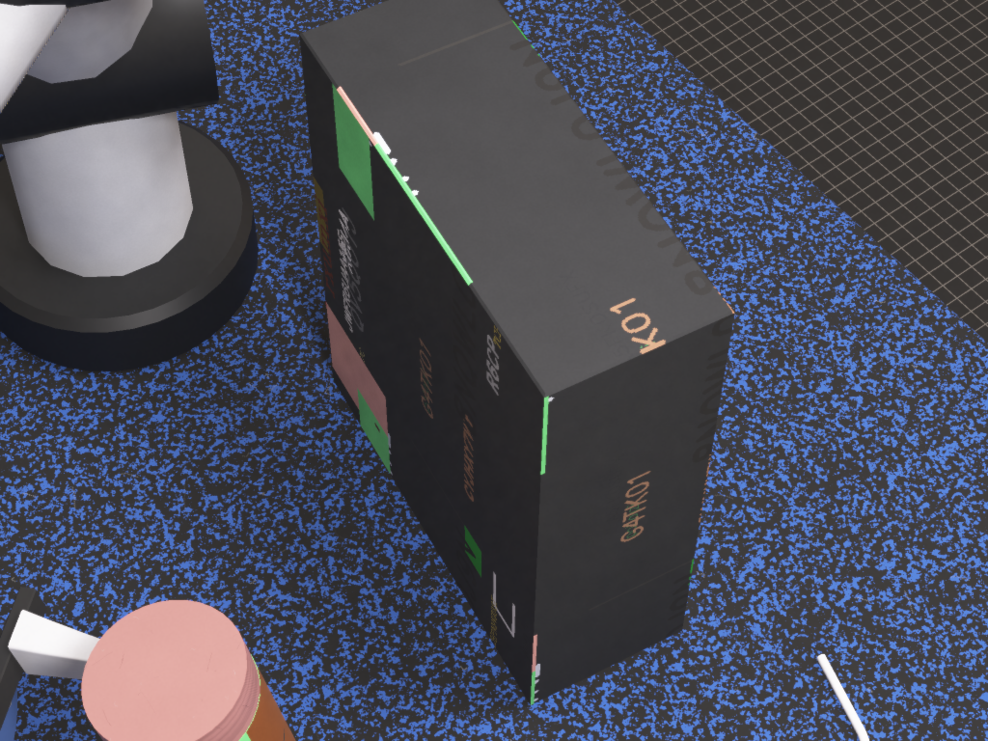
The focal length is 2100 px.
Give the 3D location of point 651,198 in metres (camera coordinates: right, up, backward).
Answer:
(0.069, 0.076, -0.923)

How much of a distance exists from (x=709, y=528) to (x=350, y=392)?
15.3 cm

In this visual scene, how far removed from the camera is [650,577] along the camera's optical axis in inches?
29.44

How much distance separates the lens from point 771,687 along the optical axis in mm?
786

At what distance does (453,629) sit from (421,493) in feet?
0.175

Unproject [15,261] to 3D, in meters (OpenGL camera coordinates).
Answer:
(-0.195, 0.044, -0.856)

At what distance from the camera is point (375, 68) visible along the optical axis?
2.265 ft

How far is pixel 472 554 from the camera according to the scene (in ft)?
2.523

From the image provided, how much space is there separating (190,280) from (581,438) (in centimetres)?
26.1

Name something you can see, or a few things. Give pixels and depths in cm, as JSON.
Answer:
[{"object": "box", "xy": [513, 331], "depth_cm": 62.9}]

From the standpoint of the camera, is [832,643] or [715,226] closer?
[832,643]

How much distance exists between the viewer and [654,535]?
2.374 ft

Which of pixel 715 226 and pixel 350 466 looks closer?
pixel 350 466

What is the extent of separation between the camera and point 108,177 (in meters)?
0.804

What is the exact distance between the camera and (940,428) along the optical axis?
0.854 m

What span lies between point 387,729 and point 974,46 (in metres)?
1.658

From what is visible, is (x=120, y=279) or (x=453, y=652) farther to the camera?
(x=120, y=279)

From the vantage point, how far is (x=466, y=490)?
2.427ft
